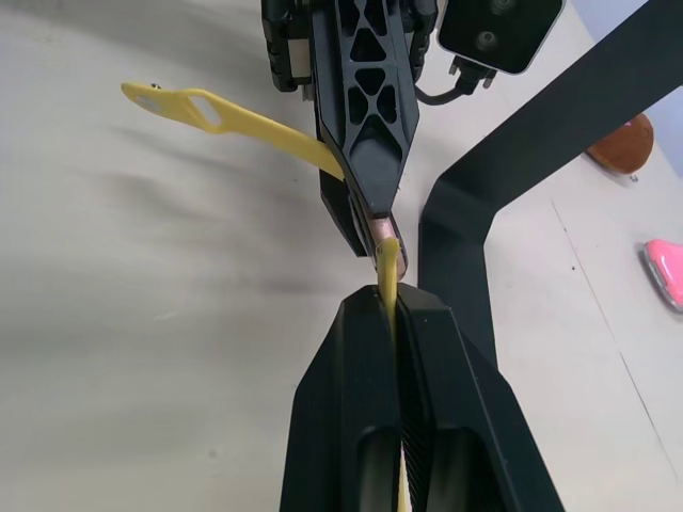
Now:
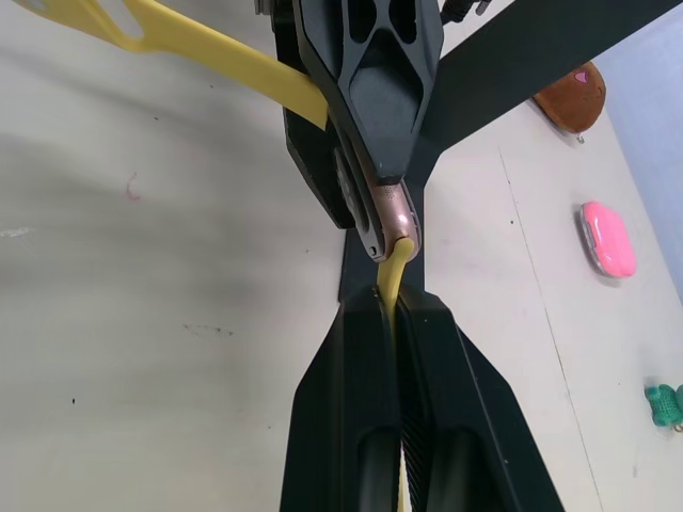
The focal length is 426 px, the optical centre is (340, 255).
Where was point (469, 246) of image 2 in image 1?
[533, 295]
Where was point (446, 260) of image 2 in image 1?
[513, 310]
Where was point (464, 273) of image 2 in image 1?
[532, 321]
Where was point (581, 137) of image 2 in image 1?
[634, 176]
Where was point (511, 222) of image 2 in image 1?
[573, 268]
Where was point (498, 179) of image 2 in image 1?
[554, 227]
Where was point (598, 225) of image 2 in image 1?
[665, 263]
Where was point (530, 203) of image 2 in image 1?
[590, 247]
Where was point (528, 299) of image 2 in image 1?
[600, 343]
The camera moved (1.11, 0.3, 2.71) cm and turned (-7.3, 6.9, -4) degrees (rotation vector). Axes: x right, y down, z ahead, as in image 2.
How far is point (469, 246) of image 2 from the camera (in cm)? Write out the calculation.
In image 1: (533, 295)
Lens distortion: small
With the camera's turn undone = (533, 295) rotated by (7.3, -6.9, 4) degrees = (472, 251)
Shift in y = 251 - 246 = 5 px, too small to triangulate
Depth ≈ 28.9 cm
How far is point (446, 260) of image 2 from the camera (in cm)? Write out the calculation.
In image 1: (513, 310)
Lens distortion: small
With the camera's turn undone = (513, 310) rotated by (7.3, -6.9, 4) degrees = (452, 264)
Shift in x = 452 - 446 = 6 px, too small to triangulate
Depth ≈ 26.7 cm
